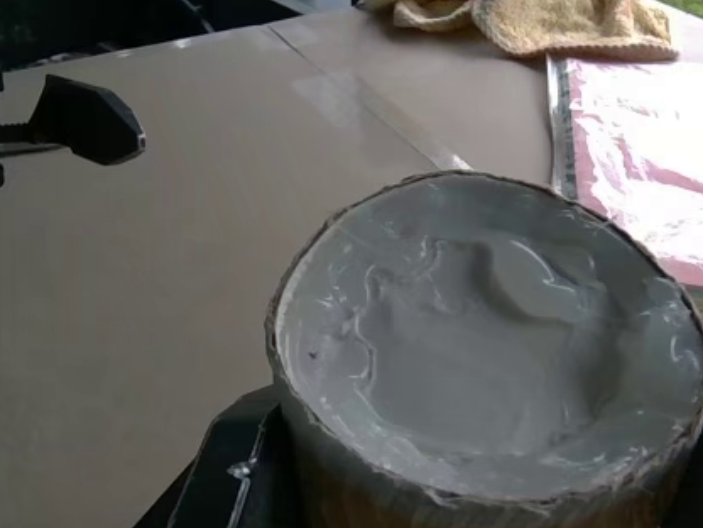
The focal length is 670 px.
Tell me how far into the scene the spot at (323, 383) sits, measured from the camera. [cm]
7.4 cm
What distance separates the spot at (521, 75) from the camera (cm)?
54.3 cm
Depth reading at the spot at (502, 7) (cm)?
58.0 cm
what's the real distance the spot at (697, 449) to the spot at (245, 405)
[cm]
5.4 cm
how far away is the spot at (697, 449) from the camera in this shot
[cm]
7.3 cm
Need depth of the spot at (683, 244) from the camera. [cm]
34.5 cm
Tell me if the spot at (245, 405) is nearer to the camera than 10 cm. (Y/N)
Y
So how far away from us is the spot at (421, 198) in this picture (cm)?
9.2 cm
